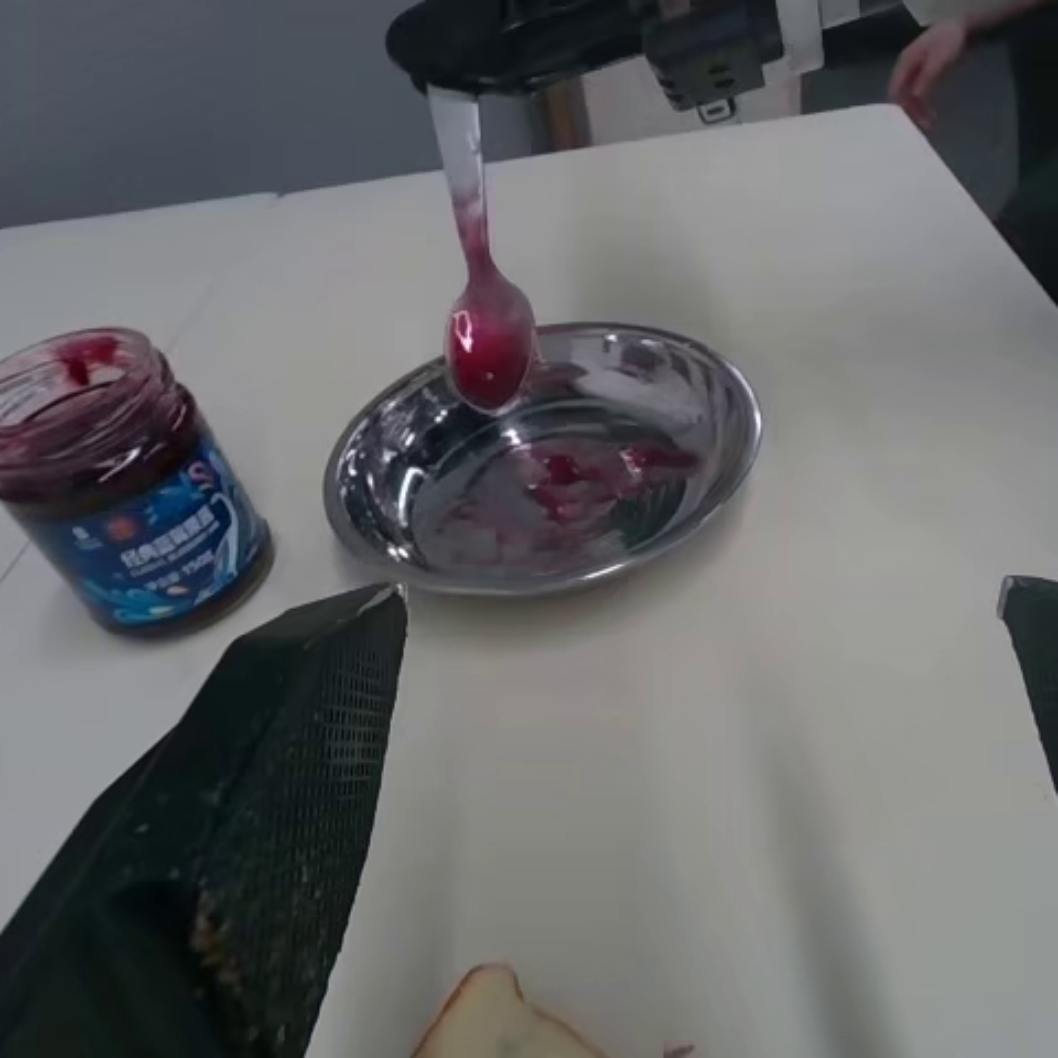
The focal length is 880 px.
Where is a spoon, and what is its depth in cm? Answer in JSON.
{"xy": [488, 349], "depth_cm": 25.8}
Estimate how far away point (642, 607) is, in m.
0.252
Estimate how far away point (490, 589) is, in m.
0.236
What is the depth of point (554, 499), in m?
0.293
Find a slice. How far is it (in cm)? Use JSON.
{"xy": [510, 1019], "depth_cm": 16.0}
